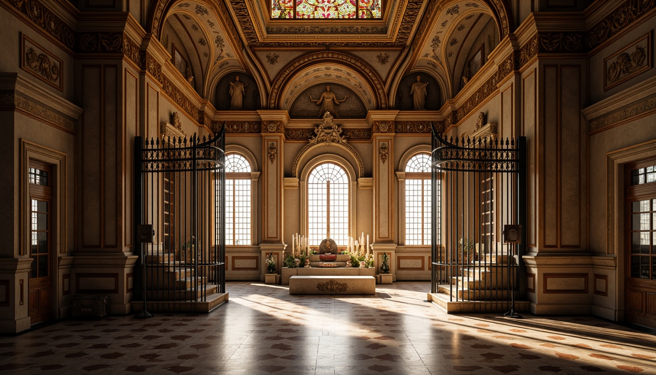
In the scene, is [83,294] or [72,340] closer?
[72,340]

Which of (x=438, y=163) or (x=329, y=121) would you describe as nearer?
(x=438, y=163)

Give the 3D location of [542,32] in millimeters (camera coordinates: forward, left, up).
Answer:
(9594, -3956, 2865)

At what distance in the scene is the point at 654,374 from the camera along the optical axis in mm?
5477

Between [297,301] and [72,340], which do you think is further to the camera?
[297,301]

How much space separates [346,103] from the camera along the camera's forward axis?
60.0 feet

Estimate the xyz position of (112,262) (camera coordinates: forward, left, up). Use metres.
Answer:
(9.32, 3.87, -1.35)

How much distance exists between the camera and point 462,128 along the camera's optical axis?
15.5m

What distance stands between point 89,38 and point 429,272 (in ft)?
39.6

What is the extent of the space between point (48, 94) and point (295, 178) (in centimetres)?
1001

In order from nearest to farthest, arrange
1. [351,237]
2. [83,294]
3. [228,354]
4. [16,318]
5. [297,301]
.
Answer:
[228,354]
[16,318]
[83,294]
[297,301]
[351,237]

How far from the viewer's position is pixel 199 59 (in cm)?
1608

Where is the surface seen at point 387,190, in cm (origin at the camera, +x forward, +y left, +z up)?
(1698, -194, -9)

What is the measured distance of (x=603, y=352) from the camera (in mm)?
6438

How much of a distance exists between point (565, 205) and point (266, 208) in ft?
32.0

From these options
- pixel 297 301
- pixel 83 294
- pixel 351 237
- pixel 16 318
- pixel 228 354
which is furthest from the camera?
pixel 351 237

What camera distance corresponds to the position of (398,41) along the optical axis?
1636 cm

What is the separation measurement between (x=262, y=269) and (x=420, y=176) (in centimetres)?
608

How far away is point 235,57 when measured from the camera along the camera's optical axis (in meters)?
16.5

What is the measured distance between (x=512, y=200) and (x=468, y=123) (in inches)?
207

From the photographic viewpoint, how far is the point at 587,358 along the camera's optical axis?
615 cm

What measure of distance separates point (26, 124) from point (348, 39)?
35.1 feet

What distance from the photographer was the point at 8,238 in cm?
762
